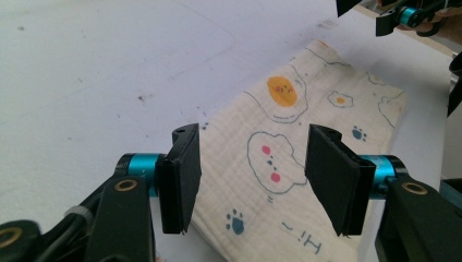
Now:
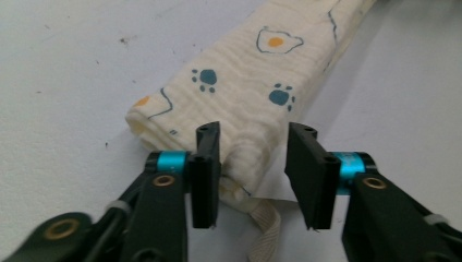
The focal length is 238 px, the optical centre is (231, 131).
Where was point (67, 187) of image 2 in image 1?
hidden
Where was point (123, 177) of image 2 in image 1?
hidden
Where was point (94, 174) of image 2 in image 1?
hidden
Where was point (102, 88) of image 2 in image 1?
[121, 140]
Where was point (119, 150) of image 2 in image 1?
hidden
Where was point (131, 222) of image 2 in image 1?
on the gripper
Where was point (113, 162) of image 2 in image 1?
hidden
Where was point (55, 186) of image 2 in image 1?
hidden
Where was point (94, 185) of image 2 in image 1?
hidden
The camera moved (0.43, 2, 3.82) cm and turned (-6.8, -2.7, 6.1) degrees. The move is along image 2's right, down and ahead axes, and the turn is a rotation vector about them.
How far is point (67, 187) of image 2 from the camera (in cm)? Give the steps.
Same point in image 1: hidden, so can't triangulate
Depth by eye ≈ 11.2 cm
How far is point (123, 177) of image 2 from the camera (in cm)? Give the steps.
Same point in image 1: hidden, so can't triangulate
Depth by eye ≈ 11.7 cm
